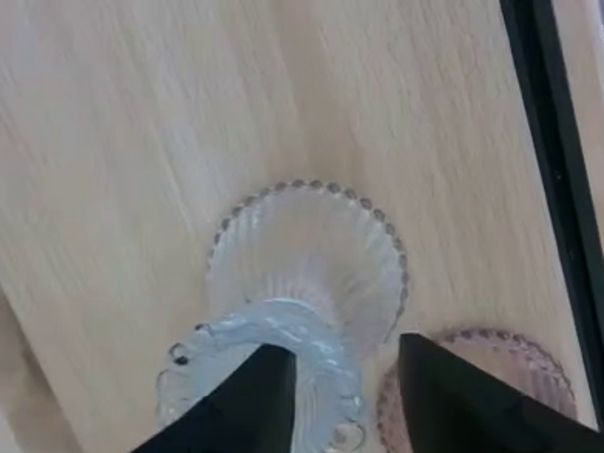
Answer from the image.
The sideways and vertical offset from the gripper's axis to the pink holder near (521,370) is 6.1 centimeters to the right and 3.2 centimeters down.
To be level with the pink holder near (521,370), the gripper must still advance 5.0 centimeters.
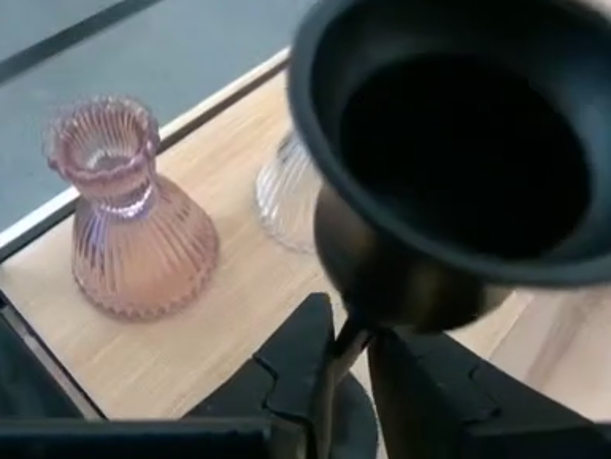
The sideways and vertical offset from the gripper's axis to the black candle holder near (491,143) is 2.0 centimeters to the right and 4.0 centimeters up.
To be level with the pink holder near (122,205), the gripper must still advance 10.2 centimeters.
